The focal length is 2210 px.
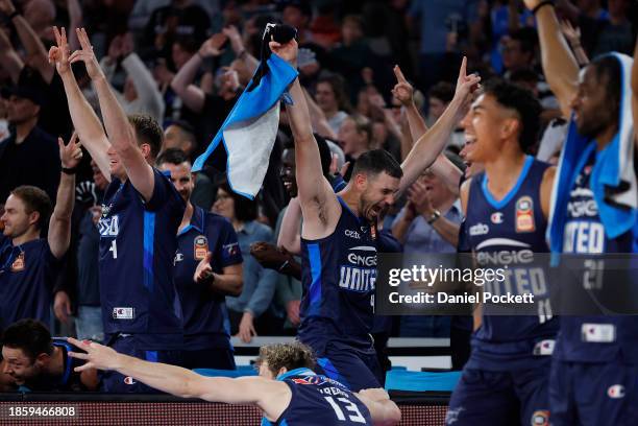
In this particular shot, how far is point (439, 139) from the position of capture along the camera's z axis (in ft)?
46.7

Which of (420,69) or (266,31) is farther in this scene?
(420,69)

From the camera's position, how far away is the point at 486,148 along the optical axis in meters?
10.3

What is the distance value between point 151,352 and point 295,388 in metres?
2.94

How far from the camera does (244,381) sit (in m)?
10.9

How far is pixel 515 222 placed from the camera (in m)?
10.0

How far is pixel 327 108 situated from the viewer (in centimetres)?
2211

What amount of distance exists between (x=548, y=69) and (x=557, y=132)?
28.3 feet

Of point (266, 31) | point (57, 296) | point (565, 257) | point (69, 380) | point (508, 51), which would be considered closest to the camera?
point (565, 257)

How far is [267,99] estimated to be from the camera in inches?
493

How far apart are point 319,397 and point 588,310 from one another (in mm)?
2178

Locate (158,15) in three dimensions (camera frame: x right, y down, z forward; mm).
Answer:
(-1979, -2443, 27377)

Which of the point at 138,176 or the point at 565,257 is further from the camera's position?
the point at 138,176

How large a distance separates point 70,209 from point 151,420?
2.51m

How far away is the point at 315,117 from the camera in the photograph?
2064 cm

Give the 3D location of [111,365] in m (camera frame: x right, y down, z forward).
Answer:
(-0.97, 0.71, 10.31)

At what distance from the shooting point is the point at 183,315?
15.8 metres

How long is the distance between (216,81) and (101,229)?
1167 cm

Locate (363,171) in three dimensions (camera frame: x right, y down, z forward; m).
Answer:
(0.27, -0.25, 13.53)

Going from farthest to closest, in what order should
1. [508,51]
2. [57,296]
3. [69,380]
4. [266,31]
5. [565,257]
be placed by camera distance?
[508,51] → [57,296] → [69,380] → [266,31] → [565,257]

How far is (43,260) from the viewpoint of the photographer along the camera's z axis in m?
16.5

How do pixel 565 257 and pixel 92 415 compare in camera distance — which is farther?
pixel 92 415

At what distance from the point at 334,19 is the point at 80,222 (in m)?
9.41
